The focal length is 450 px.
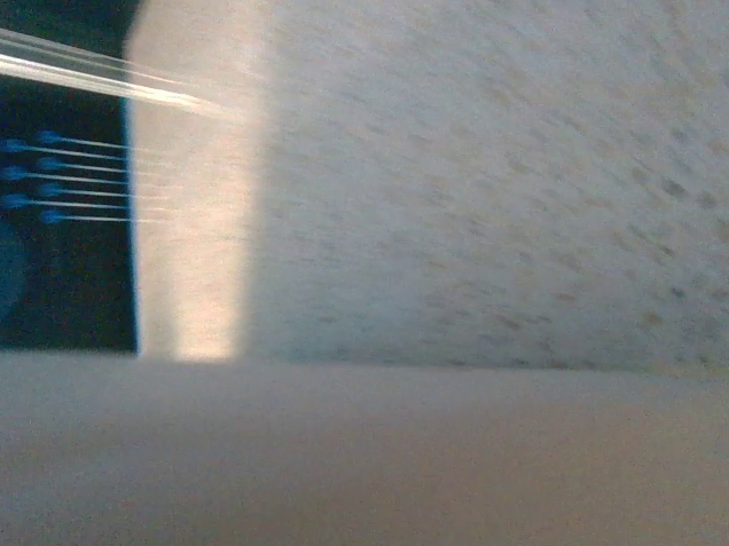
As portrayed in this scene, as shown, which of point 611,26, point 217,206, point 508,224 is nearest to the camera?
point 611,26

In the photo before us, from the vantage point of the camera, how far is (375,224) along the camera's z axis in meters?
0.20

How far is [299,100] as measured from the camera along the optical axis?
0.814ft

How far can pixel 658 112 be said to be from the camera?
0.11 meters

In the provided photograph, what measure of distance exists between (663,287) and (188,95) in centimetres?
40.8

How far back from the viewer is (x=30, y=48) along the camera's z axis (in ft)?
1.91

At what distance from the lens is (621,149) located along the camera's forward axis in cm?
11.7

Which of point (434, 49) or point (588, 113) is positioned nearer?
point (588, 113)

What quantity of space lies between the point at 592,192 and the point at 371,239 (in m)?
0.10

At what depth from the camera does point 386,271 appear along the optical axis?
0.19 m

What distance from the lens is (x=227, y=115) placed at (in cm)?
33.1

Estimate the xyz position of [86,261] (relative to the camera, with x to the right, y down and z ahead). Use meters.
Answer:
(-0.390, -0.016, 0.626)

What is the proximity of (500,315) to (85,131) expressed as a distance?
70.0cm

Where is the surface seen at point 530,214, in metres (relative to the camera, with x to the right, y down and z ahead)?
(0.051, -0.018, 0.138)

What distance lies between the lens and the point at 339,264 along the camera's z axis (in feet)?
0.72

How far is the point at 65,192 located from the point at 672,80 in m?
0.71

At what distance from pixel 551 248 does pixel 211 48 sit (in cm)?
33.2

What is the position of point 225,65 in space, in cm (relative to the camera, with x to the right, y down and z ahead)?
(-10.3, -15.4, 33.3)

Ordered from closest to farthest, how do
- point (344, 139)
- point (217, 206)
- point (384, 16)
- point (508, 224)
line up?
1. point (508, 224)
2. point (384, 16)
3. point (344, 139)
4. point (217, 206)

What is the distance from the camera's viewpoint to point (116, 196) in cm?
65.8

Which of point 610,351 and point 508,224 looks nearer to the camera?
point 610,351

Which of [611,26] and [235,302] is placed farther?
[235,302]

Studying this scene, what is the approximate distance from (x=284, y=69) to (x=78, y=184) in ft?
1.68
